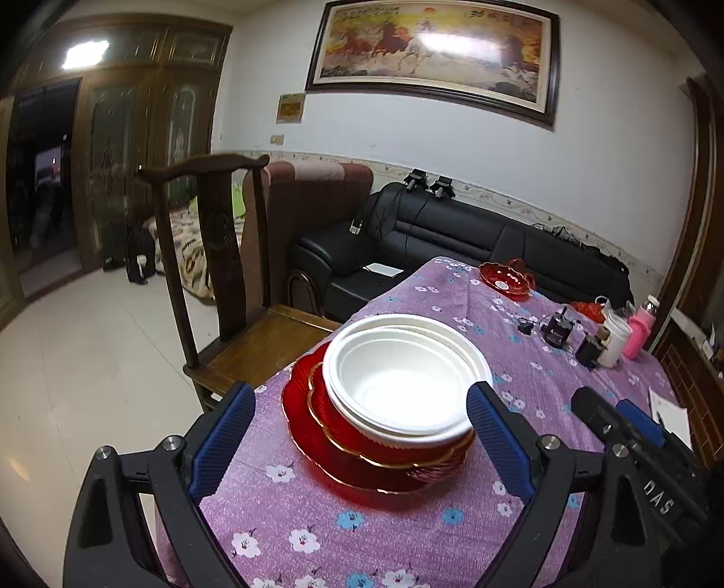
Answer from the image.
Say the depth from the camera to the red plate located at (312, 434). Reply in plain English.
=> I'd estimate 0.7 feet.
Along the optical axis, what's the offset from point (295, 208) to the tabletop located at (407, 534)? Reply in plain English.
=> My estimate is -3.8 feet.
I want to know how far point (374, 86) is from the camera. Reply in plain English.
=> Its depth is about 5.2 feet.
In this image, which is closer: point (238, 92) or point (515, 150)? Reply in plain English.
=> I'd say point (515, 150).
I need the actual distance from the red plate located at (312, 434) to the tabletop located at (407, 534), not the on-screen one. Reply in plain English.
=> 0.4 feet or so.
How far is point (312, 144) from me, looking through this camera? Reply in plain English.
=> Depth: 6.7 feet.
